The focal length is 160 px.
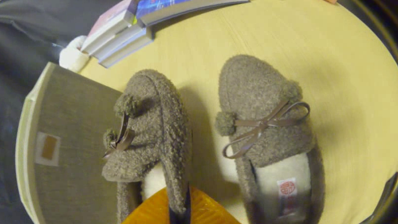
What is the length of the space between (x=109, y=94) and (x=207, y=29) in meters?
0.232

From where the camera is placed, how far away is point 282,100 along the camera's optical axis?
0.120 meters

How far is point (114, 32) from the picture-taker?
293 mm

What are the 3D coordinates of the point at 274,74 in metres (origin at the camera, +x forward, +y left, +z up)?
(0.139, -0.073, 0.042)

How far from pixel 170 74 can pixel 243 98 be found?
173 millimetres

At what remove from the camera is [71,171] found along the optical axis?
0.132 metres

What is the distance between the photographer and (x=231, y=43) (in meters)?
0.251

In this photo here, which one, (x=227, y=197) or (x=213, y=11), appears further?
(x=213, y=11)

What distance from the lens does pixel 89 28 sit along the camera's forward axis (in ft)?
1.914

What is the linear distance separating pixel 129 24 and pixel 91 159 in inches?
12.70

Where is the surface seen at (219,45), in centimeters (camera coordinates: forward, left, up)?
(25.9, -3.8, 13.3)

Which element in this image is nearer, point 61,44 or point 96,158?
point 96,158

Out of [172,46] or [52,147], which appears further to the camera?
[172,46]

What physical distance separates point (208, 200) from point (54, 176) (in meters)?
0.160

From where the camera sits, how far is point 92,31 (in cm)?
33.5

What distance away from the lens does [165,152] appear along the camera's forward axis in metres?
0.111

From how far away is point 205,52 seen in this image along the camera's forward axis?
0.265m
